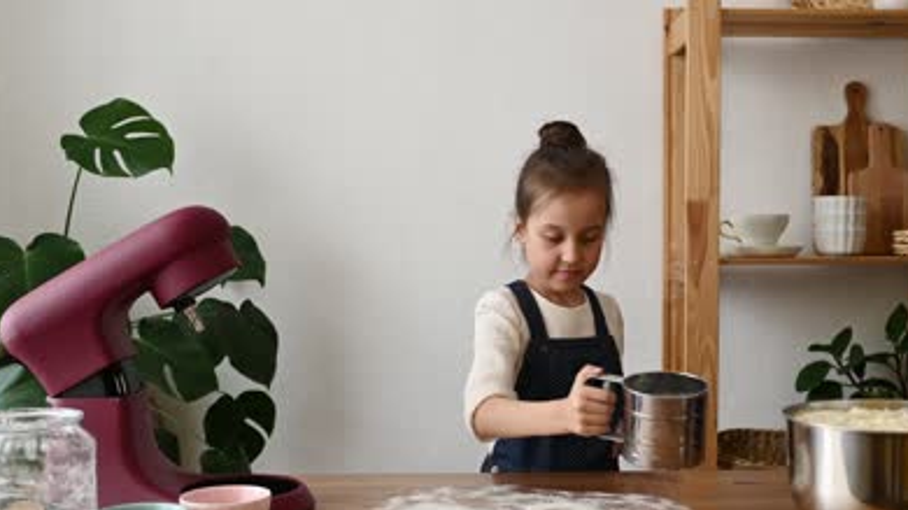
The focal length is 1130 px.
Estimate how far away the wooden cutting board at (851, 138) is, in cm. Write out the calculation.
Opposite edges: (848, 81), (848, 193)
Real size ~ 29.6 cm
Apparent size = 193 - 81 = 112 px
Depth = focal length * real size / apparent size = 1130 * 29.6 / 112 = 298.6 cm
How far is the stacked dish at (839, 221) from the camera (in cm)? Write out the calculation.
Opposite edges: (839, 195), (839, 255)
Real size ~ 15.0 cm
Apparent size = 255 - 195 = 60 px
Depth = focal length * real size / apparent size = 1130 * 15.0 / 60 = 282.5 cm
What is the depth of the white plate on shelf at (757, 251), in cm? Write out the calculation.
Opposite edges: (724, 251), (801, 251)
Real size ~ 19.1 cm
Apparent size = 801 - 724 = 77 px
Depth = focal length * real size / apparent size = 1130 * 19.1 / 77 = 280.3 cm
